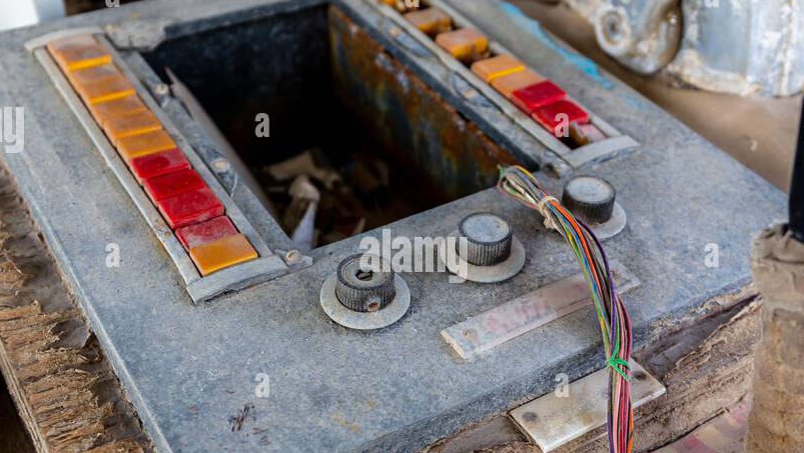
Question: If you stretched a string from the metal control panel frame at 270,331 straight to the metal plate at 580,408, how long would it be? Reply in plain English.
Answer: The distance is about 5.9 inches.

